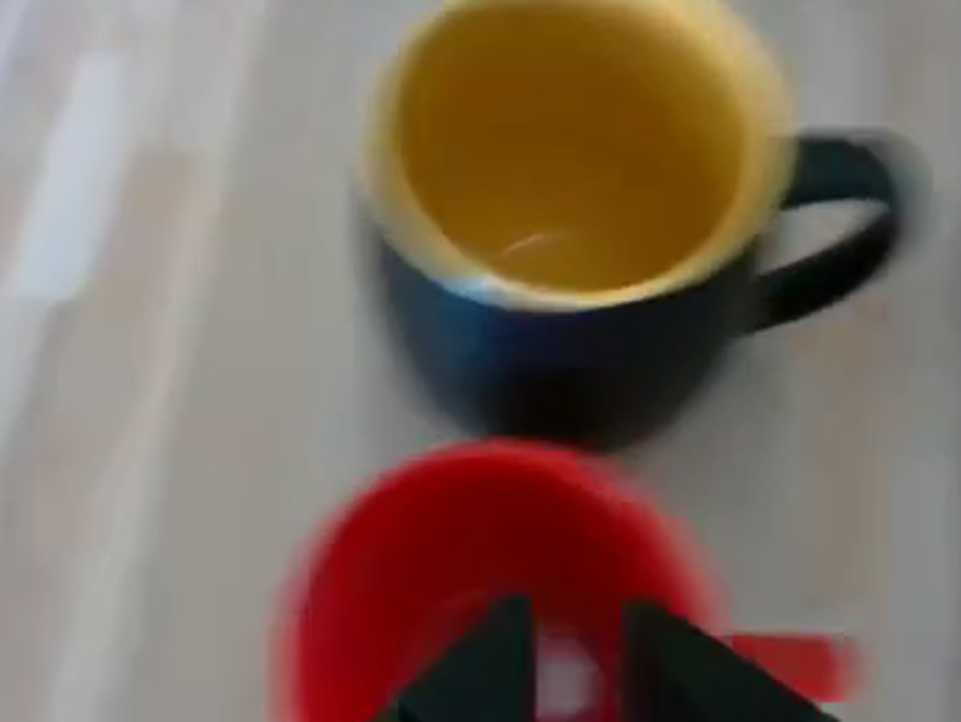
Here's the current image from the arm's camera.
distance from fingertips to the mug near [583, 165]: 165 millimeters
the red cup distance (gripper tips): 111 millimeters
